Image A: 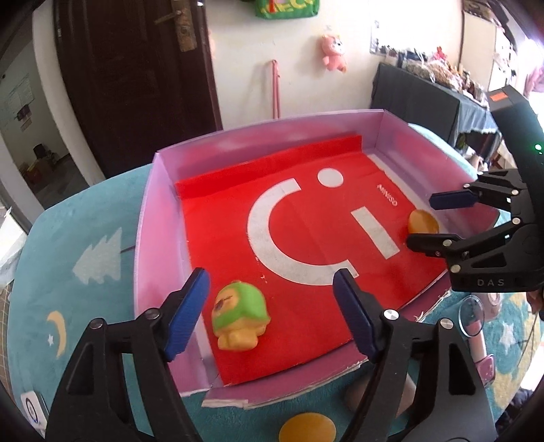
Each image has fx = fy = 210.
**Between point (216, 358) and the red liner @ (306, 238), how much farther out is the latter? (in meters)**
0.070m

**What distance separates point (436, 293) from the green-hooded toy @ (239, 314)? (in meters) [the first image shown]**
0.161m

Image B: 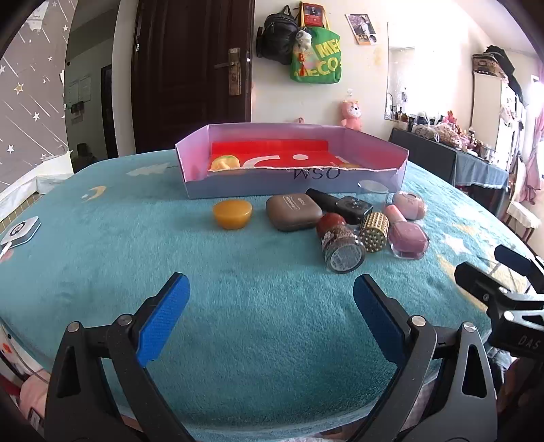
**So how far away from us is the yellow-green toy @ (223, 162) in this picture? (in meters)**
0.258m

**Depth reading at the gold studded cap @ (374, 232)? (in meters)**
0.156m

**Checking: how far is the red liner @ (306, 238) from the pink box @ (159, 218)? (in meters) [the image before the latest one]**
0.135m

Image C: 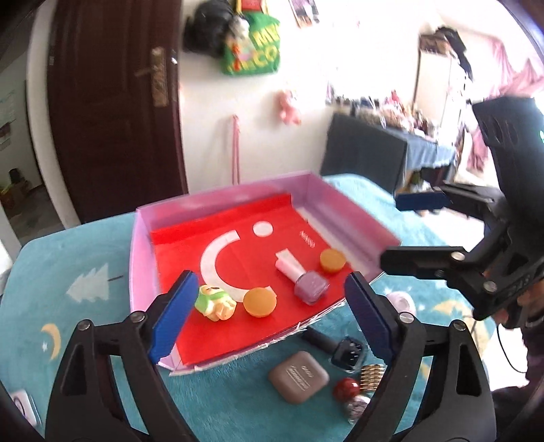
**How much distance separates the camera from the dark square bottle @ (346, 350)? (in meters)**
0.173m

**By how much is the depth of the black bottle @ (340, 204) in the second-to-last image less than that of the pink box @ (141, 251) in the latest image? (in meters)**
0.030m

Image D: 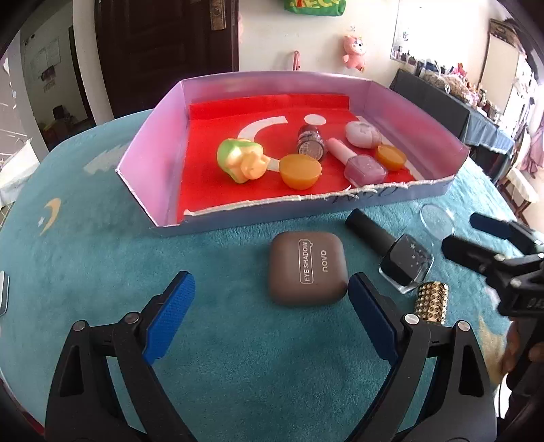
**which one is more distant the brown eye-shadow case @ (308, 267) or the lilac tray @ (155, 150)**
the lilac tray

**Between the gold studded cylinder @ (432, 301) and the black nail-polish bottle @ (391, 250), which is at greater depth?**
the black nail-polish bottle

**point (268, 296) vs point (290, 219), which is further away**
point (290, 219)

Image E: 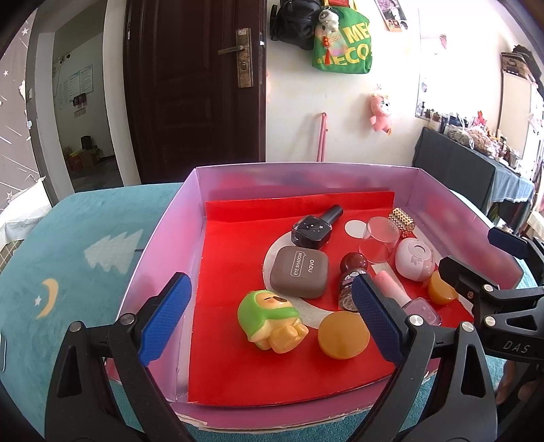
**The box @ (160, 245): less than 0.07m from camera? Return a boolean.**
false

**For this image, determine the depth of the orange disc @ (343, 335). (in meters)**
0.118m

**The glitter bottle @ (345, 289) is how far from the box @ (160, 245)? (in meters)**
0.142m

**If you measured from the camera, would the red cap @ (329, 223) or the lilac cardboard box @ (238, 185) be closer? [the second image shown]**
the red cap

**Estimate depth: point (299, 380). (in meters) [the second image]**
0.079m

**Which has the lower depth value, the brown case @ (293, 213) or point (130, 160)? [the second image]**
the brown case @ (293, 213)

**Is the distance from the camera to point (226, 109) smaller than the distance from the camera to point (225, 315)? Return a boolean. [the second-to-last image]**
false

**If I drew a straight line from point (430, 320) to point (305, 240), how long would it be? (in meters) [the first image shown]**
0.147m

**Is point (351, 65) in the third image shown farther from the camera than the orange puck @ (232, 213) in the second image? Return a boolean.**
true

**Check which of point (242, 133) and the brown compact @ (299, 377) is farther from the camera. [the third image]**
point (242, 133)

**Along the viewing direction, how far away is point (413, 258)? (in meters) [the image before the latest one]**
0.120m

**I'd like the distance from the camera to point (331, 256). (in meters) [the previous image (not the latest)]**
0.123m

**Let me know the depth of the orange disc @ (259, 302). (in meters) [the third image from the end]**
0.220m

